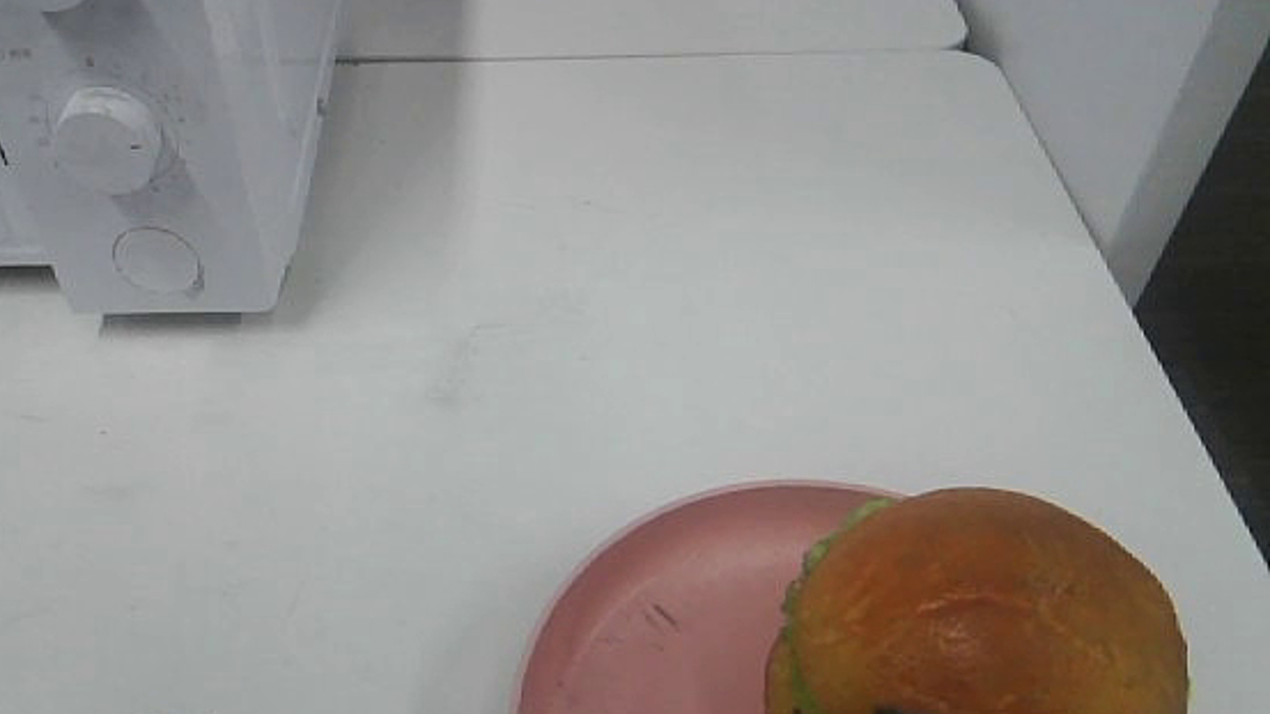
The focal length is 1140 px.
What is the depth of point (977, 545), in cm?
30.9
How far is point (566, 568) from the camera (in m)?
0.44
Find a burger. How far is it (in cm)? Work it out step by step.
Position in the image: (988, 650)
Edge pixels: (768, 672), (1185, 651)
Apparent size = √((1185 - 768)² + (672 - 651)²) = 418 px
Physical size ≈ 11.9 cm
Distance = focal length × physical size / apparent size = 1140 × 11.9 / 418 = 32.5 cm
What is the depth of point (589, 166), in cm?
61.6
